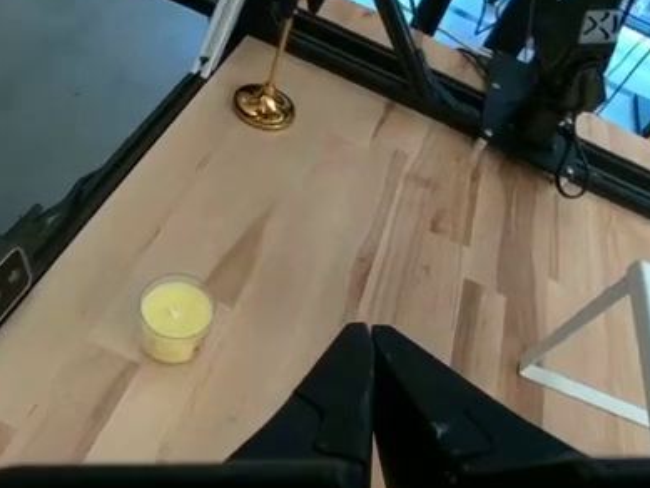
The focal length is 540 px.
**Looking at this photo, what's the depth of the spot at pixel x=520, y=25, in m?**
Roughly 1.037 metres.

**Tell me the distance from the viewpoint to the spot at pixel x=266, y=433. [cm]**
Roughly 6.3 centimetres.

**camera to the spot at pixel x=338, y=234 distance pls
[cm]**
Roughly 50.3 centimetres.

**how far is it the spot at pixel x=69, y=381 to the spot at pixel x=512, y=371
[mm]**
Roughly 350 millimetres.

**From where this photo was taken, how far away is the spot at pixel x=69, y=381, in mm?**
Roughly 355 millimetres.

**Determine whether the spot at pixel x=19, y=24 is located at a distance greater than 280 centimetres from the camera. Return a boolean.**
False

